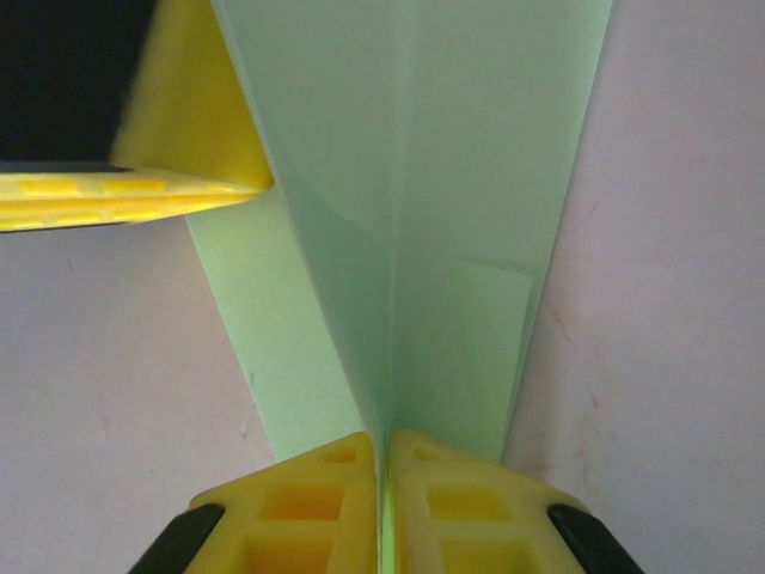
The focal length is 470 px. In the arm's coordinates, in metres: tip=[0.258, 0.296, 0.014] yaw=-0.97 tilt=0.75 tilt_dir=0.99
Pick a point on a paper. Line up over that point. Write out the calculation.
Paper: at (454, 181)
Going straight down, the gripper lands at: (392, 453)
Offset right in the image ~ 0.015 m
Offset up in the image ~ 0.057 m
Image right, in the arm's axes = (cos(yaw), sin(yaw)) = (cos(-0.97), sin(-0.97)) = (0.565, -0.825)
Image up, in the arm's axes = (-sin(yaw), cos(yaw)) = (0.825, 0.565)
Move = offset right * image right + offset up * image up = 0.015 * (0.565, -0.825) + 0.057 * (0.825, 0.565) = (0.055, 0.020) m
Target = tip + move = (0.258, 0.296) + (0.055, 0.020) = (0.313, 0.316) m
Length of the move = sqrt(0.055**2 + 0.020**2) = 0.059 m
Lined up to begin with (within 0.02 m)? 0.059 >= 0.02, so no
